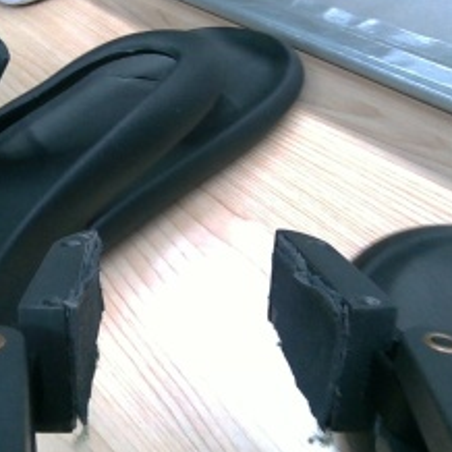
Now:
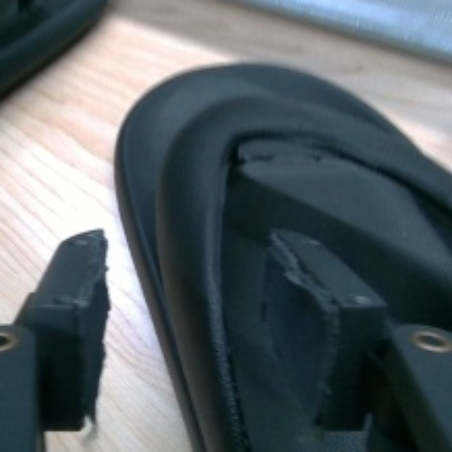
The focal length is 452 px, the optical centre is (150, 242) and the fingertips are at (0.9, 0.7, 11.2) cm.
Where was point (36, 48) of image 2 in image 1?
[223, 148]
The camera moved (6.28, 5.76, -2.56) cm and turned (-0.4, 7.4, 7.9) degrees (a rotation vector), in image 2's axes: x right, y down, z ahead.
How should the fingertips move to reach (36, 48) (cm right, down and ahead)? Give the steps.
Same point in image 1: (223, 148)
Lens distortion: small
Without the rotation = (223, 148) rotated by (0.4, -7.4, -7.9) degrees = (151, 141)
Parallax in x = 151 - 36 = 115 px
Pixels from centre = 151 - 150 = 1 px
Depth = (focal length * move right - pixels from centre * move ahead) / parallax = (452 * 6.28 - 1 * (-2.56)) / 115 = (2838.56 - (-2.56)) / 115 = 2841.12 / 115 = 24.7 cm
Right of the camera = (x - centre x) * depth / focal length = (36 - 150) * 24.7 / 452 = -6.2 cm
Down from the camera = (y - centre y) * depth / focal length = (48 - 242) * 24.7 / 452 = -10.6 cm
From the fingertips = (right, down, depth) - fingertips = (-6.2, -10.6, 24.7) - (0.9, 0.7, 11.2) = (-7.1, -11.3, 13.5) cm
If I closed now, would that point be between the fingertips? no
